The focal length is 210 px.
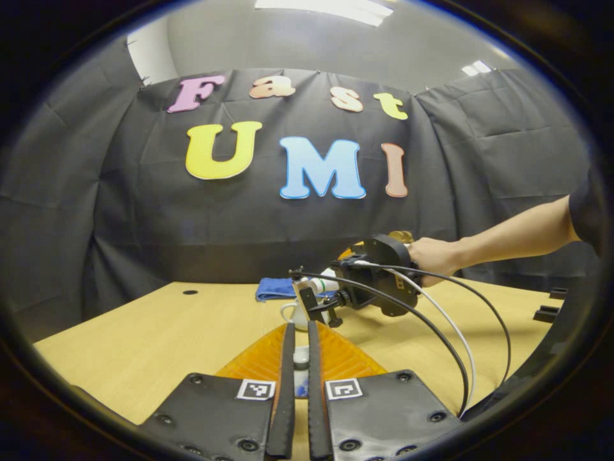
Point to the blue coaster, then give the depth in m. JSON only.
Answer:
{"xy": [277, 289], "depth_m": 0.632}

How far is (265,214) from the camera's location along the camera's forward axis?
0.800 meters

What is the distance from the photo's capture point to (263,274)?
0.811 meters

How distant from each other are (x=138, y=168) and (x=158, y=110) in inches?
17.88

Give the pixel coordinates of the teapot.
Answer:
(296, 314)

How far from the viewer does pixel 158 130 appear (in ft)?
2.383

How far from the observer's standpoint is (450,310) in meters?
0.401

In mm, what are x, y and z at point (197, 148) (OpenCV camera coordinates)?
(-487, -428, 760)

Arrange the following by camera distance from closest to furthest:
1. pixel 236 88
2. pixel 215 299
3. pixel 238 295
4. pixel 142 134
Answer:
pixel 215 299 → pixel 238 295 → pixel 142 134 → pixel 236 88

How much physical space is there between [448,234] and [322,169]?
736mm

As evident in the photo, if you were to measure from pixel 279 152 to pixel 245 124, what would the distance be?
248mm

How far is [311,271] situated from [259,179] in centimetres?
48.4

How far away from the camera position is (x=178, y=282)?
0.745m

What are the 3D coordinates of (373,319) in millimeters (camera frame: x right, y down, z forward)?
(162, 239, 425)

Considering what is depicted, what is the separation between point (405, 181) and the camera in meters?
0.947

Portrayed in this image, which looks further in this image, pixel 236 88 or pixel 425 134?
pixel 425 134

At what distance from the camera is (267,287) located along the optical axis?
64.7 centimetres

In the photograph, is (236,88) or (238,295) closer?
(238,295)

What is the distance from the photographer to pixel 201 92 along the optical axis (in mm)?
796
